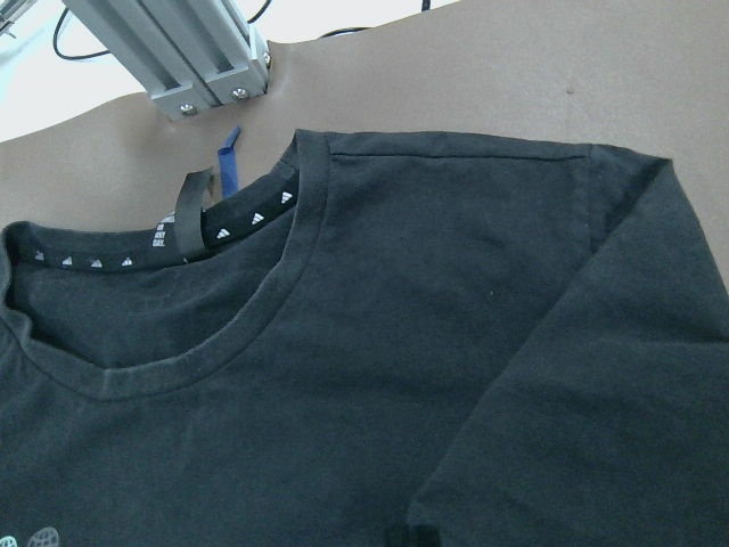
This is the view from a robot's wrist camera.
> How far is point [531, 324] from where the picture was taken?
22.3 centimetres
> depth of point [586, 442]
19.7 centimetres
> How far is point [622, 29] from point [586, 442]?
20.7 centimetres
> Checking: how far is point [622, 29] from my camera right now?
26.8 centimetres
